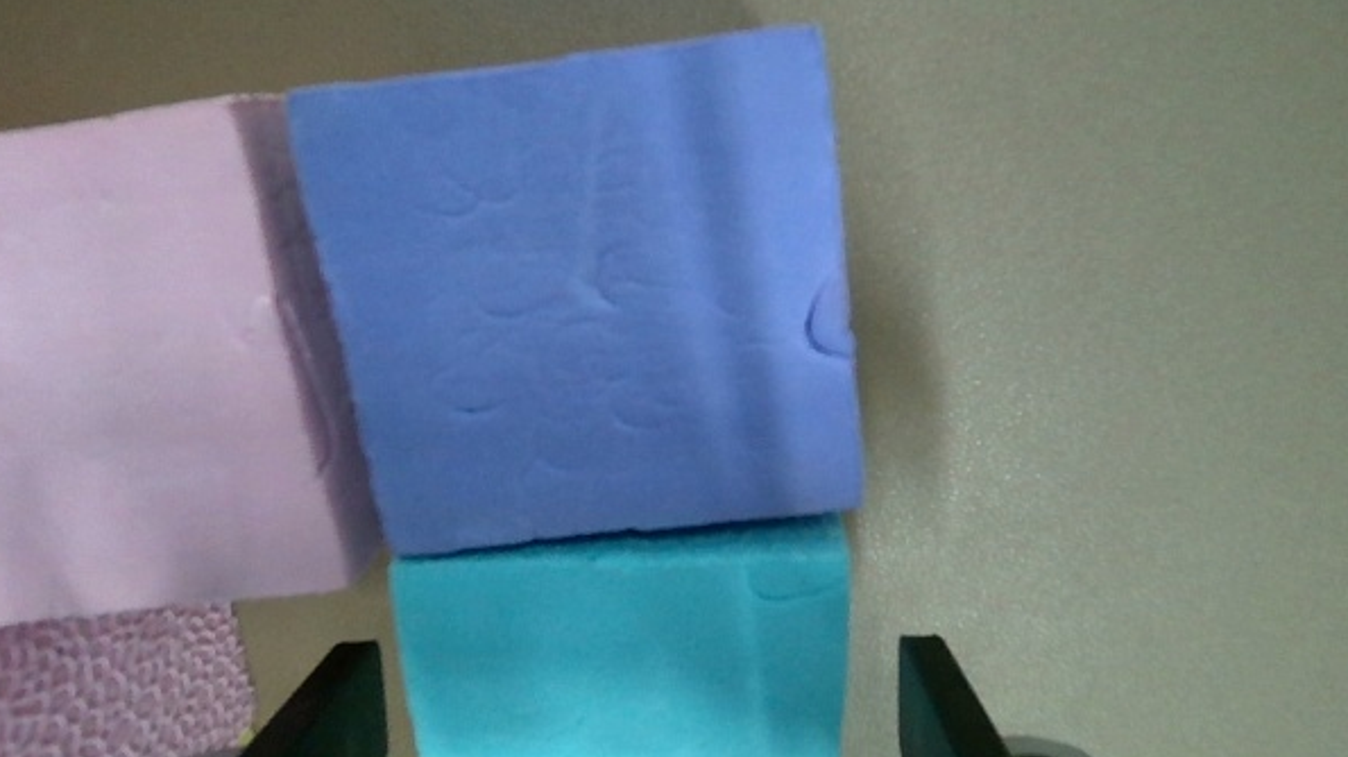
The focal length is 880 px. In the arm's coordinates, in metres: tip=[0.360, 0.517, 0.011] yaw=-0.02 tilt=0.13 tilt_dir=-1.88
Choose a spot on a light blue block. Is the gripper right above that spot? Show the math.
Light blue block: pixel (628, 699)
Where the gripper would land: (643, 649)
Error right in the picture ≈ 0.003 m
Error up in the picture ≈ 0.026 m (measured in the arm's xy plane; from this camera angle, the point appears below the landing spot)
Picture right, in the arm's axes = (cos(yaw), sin(yaw)) = (cos(-0.02), sin(-0.02)) = (1.000, -0.020)
Picture up, in the arm's axes = (-sin(yaw), cos(yaw)) = (0.020, 1.000)
Move = error right × picture right + error up × picture up = 0.003 × (1.000, -0.020) + 0.026 × (0.020, 1.000) = (0.004, 0.026) m
New position = tip + move = (0.360, 0.517) + (0.004, 0.026) = (0.364, 0.543) m
Distance to move = √(0.004² + 0.026²) = 0.026 m
Lined up (within 0.02 m)? 0.026 ≥ 0.02, so no
